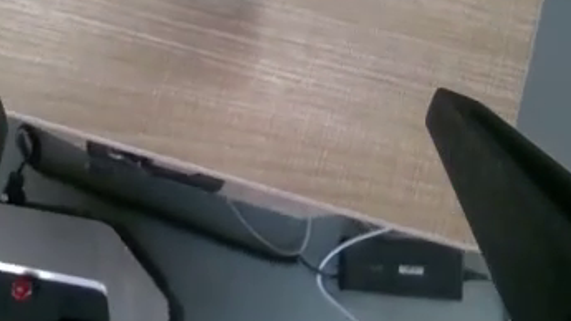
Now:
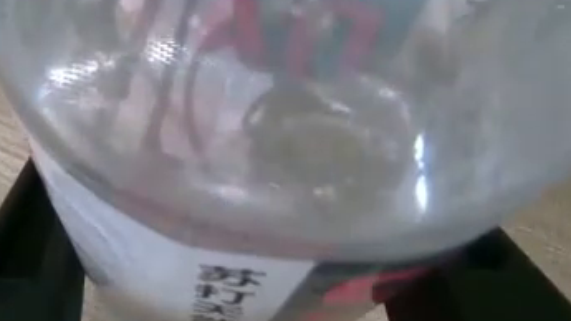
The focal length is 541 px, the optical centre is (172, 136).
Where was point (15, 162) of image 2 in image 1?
out of view
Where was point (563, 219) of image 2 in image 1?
out of view
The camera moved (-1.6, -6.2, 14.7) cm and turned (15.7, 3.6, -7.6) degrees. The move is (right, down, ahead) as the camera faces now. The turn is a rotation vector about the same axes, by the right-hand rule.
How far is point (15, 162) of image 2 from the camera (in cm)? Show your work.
Same point in image 1: out of view, so can't triangulate
Estimated depth ≈ 20.4 cm
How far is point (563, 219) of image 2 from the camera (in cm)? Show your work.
Same point in image 1: out of view, so can't triangulate
Estimated depth ≈ 19.4 cm
